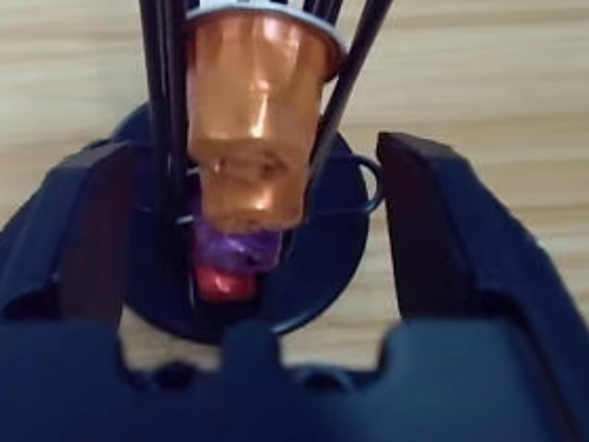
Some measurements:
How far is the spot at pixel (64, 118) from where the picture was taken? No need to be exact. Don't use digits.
Twenty-five centimetres
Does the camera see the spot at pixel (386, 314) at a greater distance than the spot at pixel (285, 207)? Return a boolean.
True
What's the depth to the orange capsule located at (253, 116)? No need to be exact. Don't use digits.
Eleven centimetres
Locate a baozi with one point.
No baozi in this image
